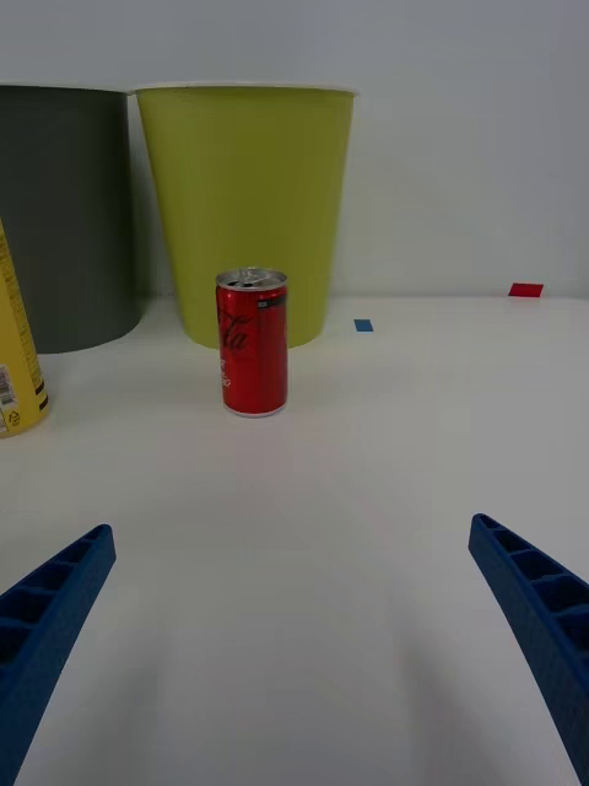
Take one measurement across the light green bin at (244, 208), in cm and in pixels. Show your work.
True span: about 16.7 cm
Edges: (161, 217), (338, 217)
Span in the image = 338 - 161 = 177 px
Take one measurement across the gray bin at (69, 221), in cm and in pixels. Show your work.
True span: about 22.4 cm
Edges: (57, 87), (79, 351)
Span in the image = sqrt((79 - 57)^2 + (351 - 87)^2) = 265 px
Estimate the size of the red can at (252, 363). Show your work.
True span: about 11.2 cm
Edges: (251, 268), (253, 415)
Span in the image = sqrt((253 - 251)^2 + (415 - 268)^2) = 147 px
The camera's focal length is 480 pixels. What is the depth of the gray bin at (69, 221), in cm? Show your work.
Distance = focal length * true span / span in the image = 480 * 22.4 / 265 = 40.6 cm
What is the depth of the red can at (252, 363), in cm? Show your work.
Distance = focal length * true span / span in the image = 480 * 11.2 / 147 = 36.6 cm
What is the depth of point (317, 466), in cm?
32.6
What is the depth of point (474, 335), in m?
0.531
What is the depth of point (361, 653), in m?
0.210
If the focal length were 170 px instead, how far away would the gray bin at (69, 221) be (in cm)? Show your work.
Distance = focal length * true span / span in the image = 170 * 22.4 / 265 = 14.4 cm
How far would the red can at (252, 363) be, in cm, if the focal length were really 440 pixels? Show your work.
Distance = focal length * true span / span in the image = 440 * 11.2 / 147 = 33.5 cm
